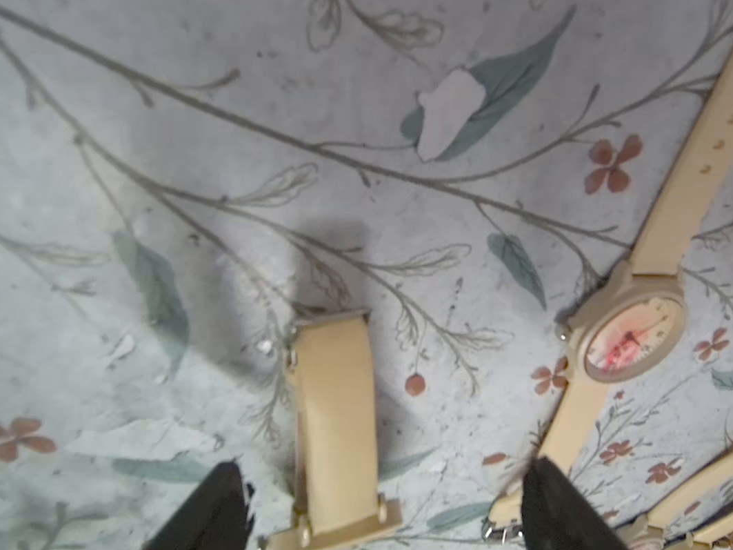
1. Compared with the point at (408,356), is the point at (400,443) farther from the camera? Return a boolean.
true
2. Compared with the point at (693,382), is the point at (361,417) farther from the camera? Return a boolean.
false
3. Estimate the distance between the camera and the point at (282,268). (Unit: cm) No need to be exact.
10 centimetres
